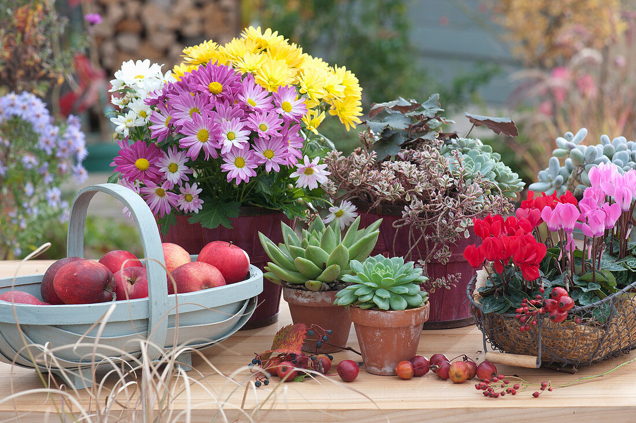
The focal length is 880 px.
<question>Report the longest visible dimension of the red apple near (84, 283).
a: 2.4 inches
b: 10.2 inches
c: 4.9 inches</question>
<answer>a</answer>
<question>Report the longest visible dimension of the green rosette succulent near (318, 254).
a: 29.9 inches
b: 16.6 inches
c: 5.2 inches
d: 9.3 inches</question>
<answer>c</answer>
<question>Report the longest visible dimension of the green foliage near (383, 285).
a: 0.7 inches
b: 2.1 inches
c: 1.2 inches
d: 3.8 inches</question>
<answer>d</answer>
<question>Could a parallel gripper set to 6 inches close around the small terracotta pot near (388, 336)?
a: No
b: Yes</question>
<answer>b</answer>
